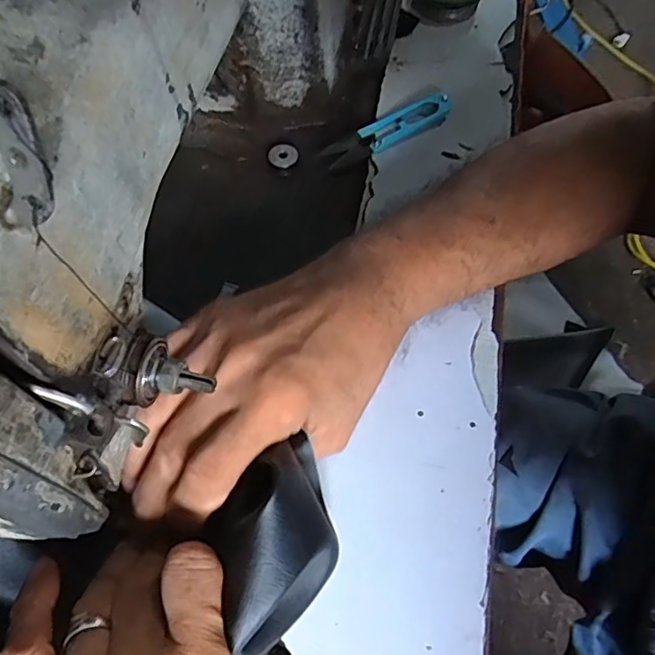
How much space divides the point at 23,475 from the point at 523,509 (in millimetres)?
462

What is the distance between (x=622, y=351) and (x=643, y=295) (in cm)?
14.2

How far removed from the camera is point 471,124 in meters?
0.402

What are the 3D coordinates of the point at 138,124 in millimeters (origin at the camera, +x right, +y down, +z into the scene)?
(-53, -57, 158)

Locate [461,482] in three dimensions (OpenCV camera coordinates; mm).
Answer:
(70, 80, 289)

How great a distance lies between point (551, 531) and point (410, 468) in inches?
11.33

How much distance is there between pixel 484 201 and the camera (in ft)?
1.000

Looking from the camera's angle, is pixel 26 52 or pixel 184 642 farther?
pixel 184 642

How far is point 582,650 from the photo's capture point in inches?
18.60

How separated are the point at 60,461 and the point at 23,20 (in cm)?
10.5

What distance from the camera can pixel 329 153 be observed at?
0.394 metres

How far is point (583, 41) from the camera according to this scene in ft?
5.143

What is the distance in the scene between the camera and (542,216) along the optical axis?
0.314 metres

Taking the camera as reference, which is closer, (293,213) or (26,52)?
(26,52)

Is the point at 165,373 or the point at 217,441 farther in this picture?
the point at 217,441

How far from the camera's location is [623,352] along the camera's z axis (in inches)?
45.00

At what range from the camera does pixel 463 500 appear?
11.22 inches

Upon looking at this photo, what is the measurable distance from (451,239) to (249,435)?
5.80 inches

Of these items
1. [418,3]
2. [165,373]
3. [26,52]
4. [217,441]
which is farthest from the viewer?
[418,3]

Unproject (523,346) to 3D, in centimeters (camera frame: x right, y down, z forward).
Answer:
(38.5, 3.8, 110.7)

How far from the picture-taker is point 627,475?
46.4cm

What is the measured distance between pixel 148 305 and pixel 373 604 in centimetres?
18.8

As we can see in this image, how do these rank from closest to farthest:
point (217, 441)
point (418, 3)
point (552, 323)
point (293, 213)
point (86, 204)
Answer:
point (86, 204)
point (217, 441)
point (293, 213)
point (418, 3)
point (552, 323)
